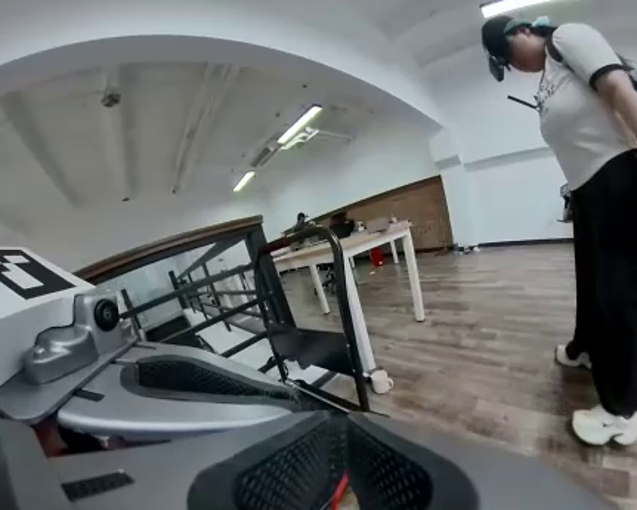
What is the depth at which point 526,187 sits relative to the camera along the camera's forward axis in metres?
2.617

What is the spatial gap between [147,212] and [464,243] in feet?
23.900

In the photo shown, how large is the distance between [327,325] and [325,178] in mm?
4337

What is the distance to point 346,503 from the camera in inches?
16.65

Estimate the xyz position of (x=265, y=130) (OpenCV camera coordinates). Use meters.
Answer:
(-1.111, -2.630, 4.547)

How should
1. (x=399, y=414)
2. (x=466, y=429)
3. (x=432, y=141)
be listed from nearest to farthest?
(x=466, y=429)
(x=399, y=414)
(x=432, y=141)

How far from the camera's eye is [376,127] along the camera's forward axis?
425.6cm

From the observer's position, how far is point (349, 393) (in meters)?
1.001

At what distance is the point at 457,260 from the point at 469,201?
1.117 m

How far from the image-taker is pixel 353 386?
104.9cm

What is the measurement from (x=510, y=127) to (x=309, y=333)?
4057mm

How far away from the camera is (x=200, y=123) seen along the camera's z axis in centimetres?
347.0

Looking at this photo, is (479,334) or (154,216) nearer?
(479,334)

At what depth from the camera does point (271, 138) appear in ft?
15.448

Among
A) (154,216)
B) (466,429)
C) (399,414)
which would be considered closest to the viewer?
(466,429)

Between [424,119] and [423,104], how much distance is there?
215mm

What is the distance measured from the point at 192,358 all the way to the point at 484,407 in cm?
104.7

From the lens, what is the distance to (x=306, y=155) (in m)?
5.737

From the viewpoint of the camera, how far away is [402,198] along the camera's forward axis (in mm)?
4321

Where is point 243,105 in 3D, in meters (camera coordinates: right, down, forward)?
(-1.271, -2.574, 3.538)

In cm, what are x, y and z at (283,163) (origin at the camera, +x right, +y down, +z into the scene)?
(-100.0, -260.8, 630.8)

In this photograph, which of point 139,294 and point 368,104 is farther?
point 139,294

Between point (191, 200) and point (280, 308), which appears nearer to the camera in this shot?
point (280, 308)
